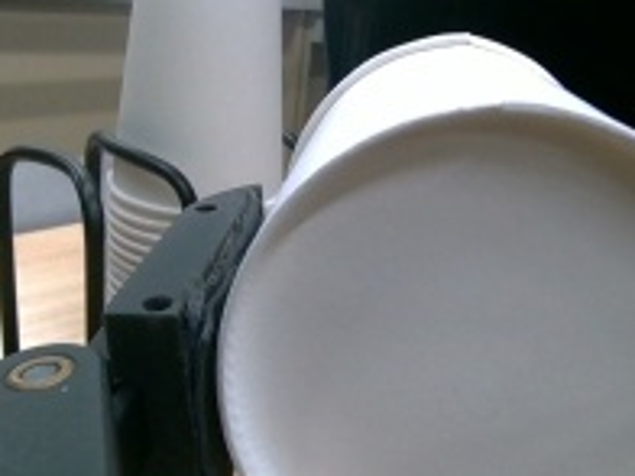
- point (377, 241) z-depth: 7.6 centimetres.
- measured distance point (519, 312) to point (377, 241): 1.8 centimetres.
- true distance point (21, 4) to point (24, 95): 18.2 centimetres.
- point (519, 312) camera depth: 7.6 centimetres.
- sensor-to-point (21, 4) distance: 144.5 centimetres.
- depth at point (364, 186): 7.5 centimetres.
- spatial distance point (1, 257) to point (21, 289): 14.4 centimetres.
